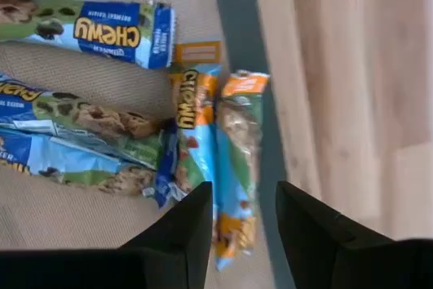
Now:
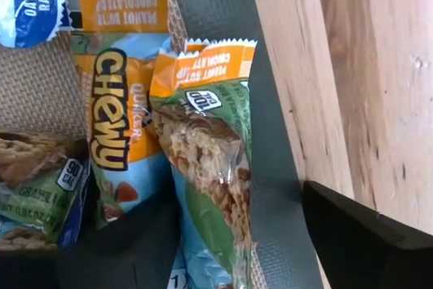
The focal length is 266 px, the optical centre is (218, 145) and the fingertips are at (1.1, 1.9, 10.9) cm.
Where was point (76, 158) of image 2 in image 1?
[164, 129]
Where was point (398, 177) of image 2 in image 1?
[341, 155]
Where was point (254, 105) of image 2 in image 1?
[262, 108]
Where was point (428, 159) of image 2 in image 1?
[357, 147]
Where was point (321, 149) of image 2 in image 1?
[297, 135]
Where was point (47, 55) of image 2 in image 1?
[150, 72]
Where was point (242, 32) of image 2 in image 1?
[260, 68]
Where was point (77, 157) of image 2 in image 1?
[165, 128]
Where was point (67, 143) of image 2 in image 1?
[159, 121]
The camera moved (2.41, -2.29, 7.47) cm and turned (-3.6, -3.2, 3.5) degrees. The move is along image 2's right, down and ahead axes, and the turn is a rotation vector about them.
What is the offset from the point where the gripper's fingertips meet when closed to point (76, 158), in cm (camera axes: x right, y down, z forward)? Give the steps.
Same point in image 1: (164, 129)
Lens distortion: small
Without the rotation = (164, 129) rotated by (3.6, 3.2, -3.5) degrees = (178, 115)
Shift in x = 178 - 76 = 102 px
Pixels from centre = 178 - 218 = -40 px
Depth = (focal length * move right - pixels from centre * move ahead) / shift = (266 * 2.41 - (-40) * 7.47) / 102 = (641.06 - (-298.8)) / 102 = 939.86 / 102 = 9.2 cm
Right of the camera = (x - centre x) * depth / focal length = (76 - 218) * 9.2 / 266 = -4.9 cm
Down from the camera = (y - centre y) * depth / focal length = (158 - 145) * 9.2 / 266 = 0.4 cm
Offset = (right, down, depth) - fingertips = (-4.9, 0.4, 9.2) - (1.1, 1.9, 10.9) = (-6.0, -1.5, -1.7) cm
Is that point where the fingertips would close? no
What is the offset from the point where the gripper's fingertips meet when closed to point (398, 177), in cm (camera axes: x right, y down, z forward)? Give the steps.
Same point in image 1: (341, 155)
Lens distortion: small
Without the rotation = (341, 155) rotated by (3.6, 3.2, -3.5) degrees = (359, 130)
Shift in y = 130 - 177 = -47 px
Pixels from centre = 130 - 145 = -15 px
Depth = (focal length * move down - pixels from centre * move ahead) / shift = (266 * (-2.29) - (-15) * 7.47) / (-47) = (-609.14 - (-112.05)) / (-47) = -497.09 / (-47) = 10.6 cm
Right of the camera = (x - centre x) * depth / focal length = (398 - 218) * 10.6 / 266 = 7.2 cm
Down from the camera = (y - centre y) * depth / focal length = (177 - 145) * 10.6 / 266 = 1.3 cm
Offset = (right, down, depth) - fingertips = (7.2, 1.3, 10.6) - (1.1, 1.9, 10.9) = (6.1, -0.6, -0.3) cm
Is that point where the fingertips would close? no
